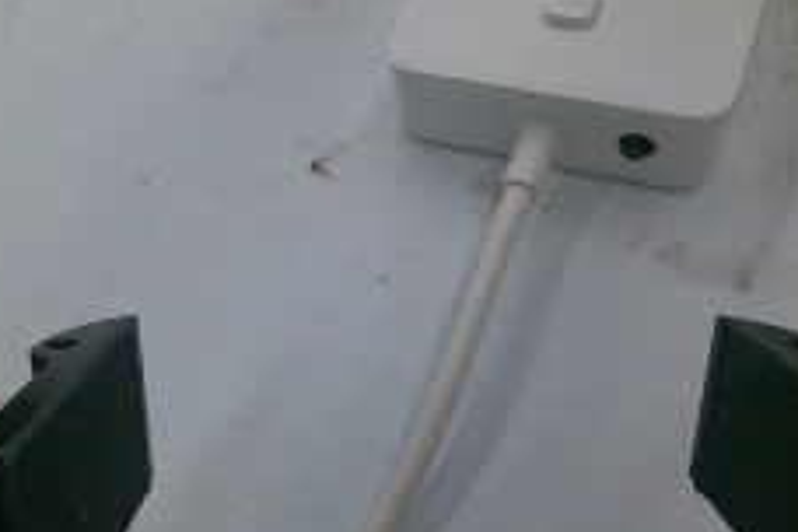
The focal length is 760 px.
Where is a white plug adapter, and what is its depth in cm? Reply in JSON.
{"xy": [572, 29], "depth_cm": 18.8}
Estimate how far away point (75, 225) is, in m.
0.237
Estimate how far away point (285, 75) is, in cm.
24.3
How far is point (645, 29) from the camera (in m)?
0.184
